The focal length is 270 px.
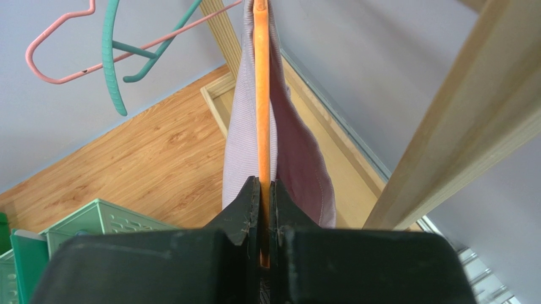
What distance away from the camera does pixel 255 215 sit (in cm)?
9.2

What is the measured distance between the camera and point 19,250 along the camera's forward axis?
33.3 centimetres

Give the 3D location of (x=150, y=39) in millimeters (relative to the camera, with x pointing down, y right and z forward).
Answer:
(-281, -291, 677)

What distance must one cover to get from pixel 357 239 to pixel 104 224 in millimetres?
422

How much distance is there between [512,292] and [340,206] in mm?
308

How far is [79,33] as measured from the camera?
0.591 metres

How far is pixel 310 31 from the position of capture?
0.587 meters

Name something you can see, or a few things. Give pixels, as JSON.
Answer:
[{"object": "orange plastic hanger", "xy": [261, 95]}]

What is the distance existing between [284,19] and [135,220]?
22.39 inches

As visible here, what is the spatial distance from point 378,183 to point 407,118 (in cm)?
16.1

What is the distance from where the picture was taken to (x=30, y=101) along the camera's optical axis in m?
0.647

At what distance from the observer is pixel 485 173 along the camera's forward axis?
1.159ft

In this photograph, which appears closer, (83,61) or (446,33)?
(446,33)

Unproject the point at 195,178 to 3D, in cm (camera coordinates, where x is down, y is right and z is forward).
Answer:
(7.0, -18.0, 68.2)

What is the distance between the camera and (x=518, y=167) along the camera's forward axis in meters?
0.306

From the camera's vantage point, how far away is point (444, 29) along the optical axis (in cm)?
29.3

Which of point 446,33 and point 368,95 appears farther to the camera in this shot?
point 368,95

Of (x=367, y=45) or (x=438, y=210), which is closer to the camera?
(x=367, y=45)
